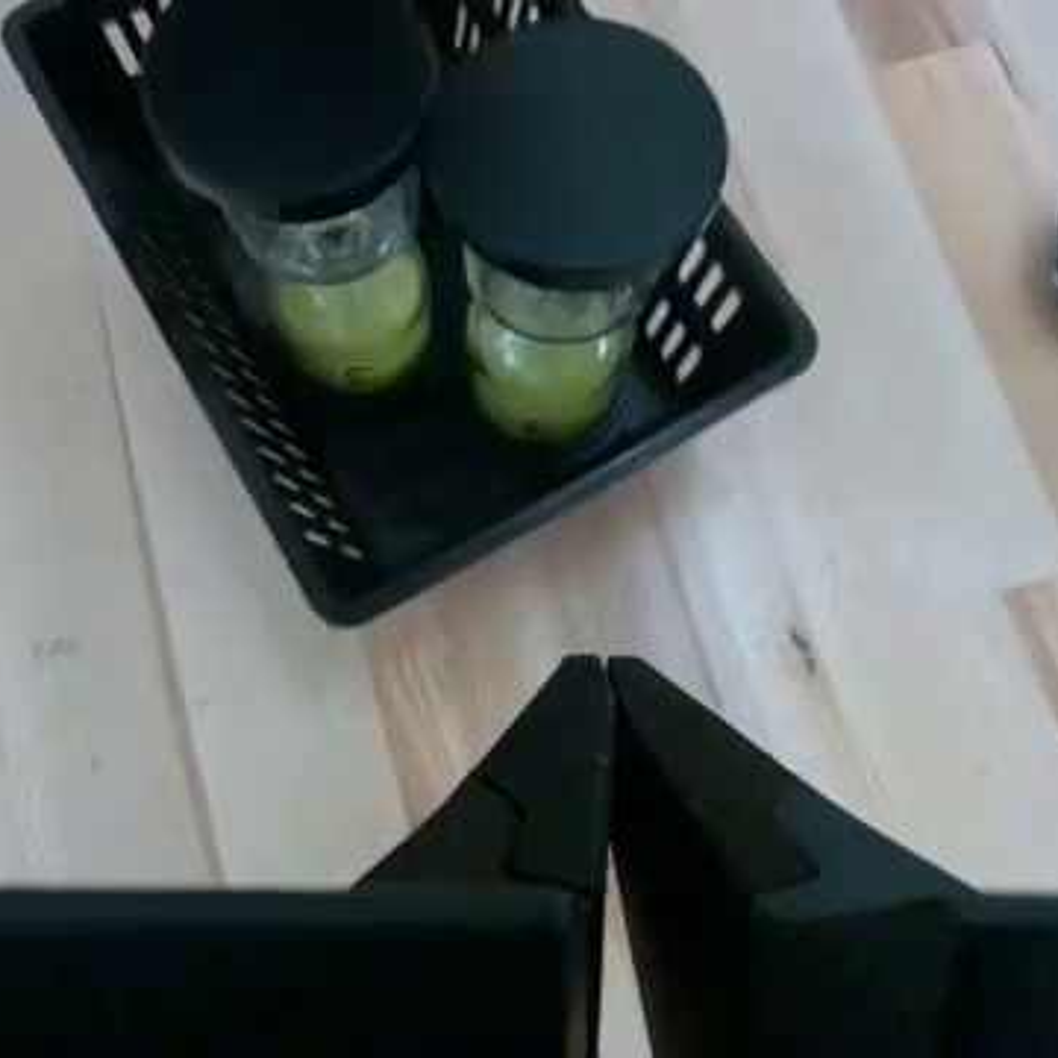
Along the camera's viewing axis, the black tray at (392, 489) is 9.3in out.
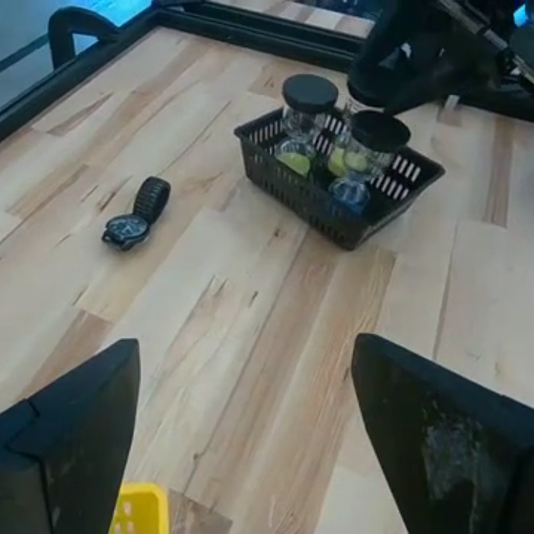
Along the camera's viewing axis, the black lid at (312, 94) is 15.5in out.
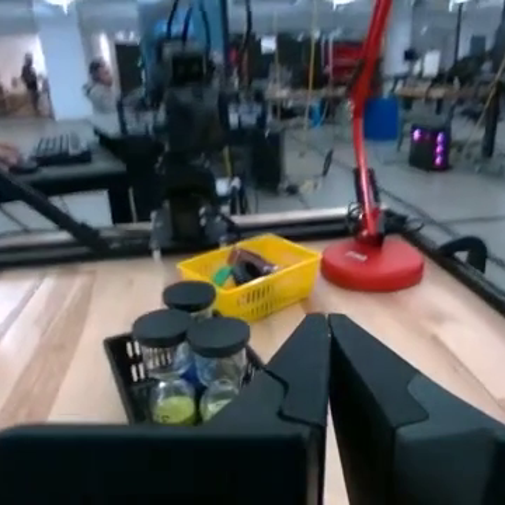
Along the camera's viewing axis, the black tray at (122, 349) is 16.4in out.
